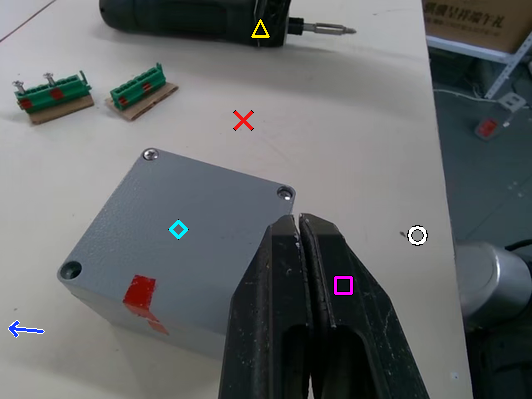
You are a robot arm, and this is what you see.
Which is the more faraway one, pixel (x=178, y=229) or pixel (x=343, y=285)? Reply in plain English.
Between pixel (x=343, y=285) and pixel (x=178, y=229), the one that lies farther from the camera is pixel (x=178, y=229).
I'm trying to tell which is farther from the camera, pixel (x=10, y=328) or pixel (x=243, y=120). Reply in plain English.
In terms of distance to the camera, between pixel (x=10, y=328) and pixel (x=243, y=120) the larger belongs to pixel (x=243, y=120).
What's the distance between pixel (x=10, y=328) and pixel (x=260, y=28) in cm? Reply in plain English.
The actual distance between pixel (x=10, y=328) and pixel (x=260, y=28) is close to 28.4 cm.
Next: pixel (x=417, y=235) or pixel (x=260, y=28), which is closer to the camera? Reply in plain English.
For pixel (x=417, y=235) versus pixel (x=260, y=28), closer to the camera is pixel (x=417, y=235).
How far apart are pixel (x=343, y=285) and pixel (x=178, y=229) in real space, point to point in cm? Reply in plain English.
The straight-line distance between pixel (x=343, y=285) and pixel (x=178, y=229) is 8.7 cm.
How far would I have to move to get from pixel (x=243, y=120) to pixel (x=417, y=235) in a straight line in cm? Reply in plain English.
As the crow flies, pixel (x=243, y=120) to pixel (x=417, y=235) is 15.2 cm.
